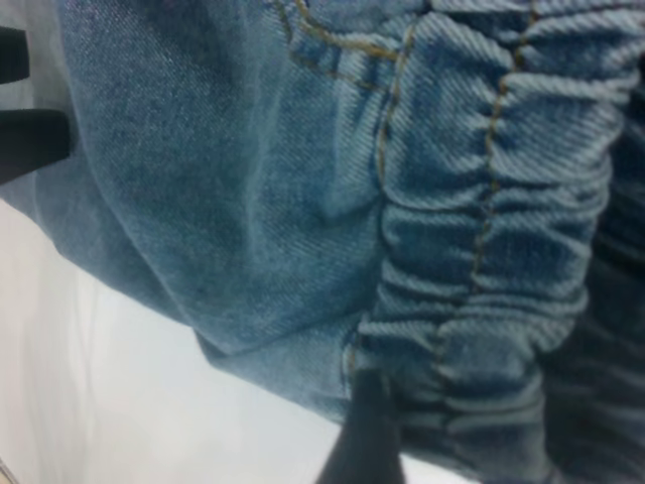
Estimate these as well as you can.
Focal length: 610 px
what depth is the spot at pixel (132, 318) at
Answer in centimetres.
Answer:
Depth: 34 centimetres.
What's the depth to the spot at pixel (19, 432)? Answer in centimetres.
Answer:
Somewhere near 58 centimetres.
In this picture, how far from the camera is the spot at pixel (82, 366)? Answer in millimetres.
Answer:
I'd estimate 417 millimetres.
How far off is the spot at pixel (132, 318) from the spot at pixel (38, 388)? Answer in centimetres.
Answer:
About 21 centimetres, straight-line.
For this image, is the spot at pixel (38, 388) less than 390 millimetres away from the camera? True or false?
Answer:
false
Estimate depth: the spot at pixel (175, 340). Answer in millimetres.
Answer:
Its depth is about 310 millimetres.
